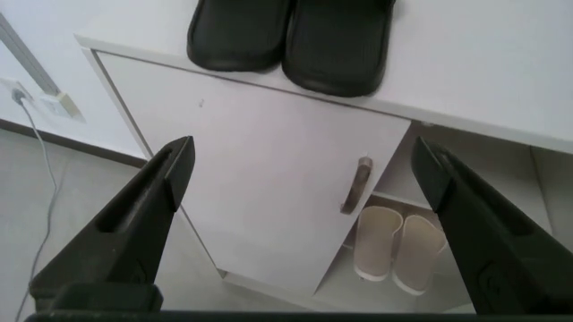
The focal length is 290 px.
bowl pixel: Not found
